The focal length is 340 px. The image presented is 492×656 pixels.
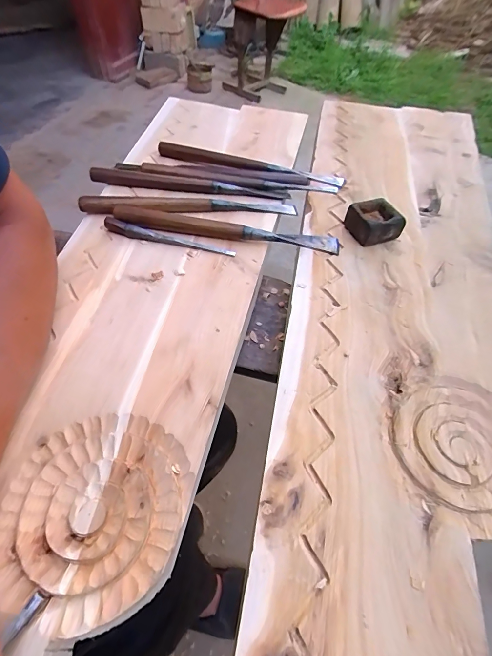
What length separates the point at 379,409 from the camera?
26.5 centimetres

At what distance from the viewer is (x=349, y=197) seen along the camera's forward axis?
44.1 cm

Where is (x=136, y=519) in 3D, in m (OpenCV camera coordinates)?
(-0.070, 0.122, 0.217)

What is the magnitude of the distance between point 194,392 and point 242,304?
0.102 meters

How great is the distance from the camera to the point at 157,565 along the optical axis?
20.1 centimetres

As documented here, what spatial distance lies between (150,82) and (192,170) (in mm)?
2503

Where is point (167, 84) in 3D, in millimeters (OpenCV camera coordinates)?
(-535, -1652, 2307)

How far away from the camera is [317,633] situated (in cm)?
18.4

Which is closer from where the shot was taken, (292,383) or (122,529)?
(122,529)

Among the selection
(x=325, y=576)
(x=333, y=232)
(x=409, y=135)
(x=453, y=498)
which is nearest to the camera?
(x=325, y=576)

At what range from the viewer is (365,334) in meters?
0.310

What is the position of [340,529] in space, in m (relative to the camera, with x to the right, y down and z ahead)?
(0.060, 0.127, 0.215)

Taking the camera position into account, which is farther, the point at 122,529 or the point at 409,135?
the point at 409,135

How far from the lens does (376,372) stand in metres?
0.285

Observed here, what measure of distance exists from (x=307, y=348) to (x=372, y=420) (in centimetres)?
7.8

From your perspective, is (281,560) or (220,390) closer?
(281,560)

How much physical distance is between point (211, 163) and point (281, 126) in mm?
205

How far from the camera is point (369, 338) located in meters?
0.306

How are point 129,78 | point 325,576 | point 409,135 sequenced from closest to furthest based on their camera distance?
point 325,576 < point 409,135 < point 129,78

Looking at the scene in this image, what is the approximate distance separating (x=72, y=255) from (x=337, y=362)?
289 millimetres

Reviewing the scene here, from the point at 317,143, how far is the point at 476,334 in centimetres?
37.3

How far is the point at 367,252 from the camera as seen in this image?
382mm

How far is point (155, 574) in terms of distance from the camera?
0.198m
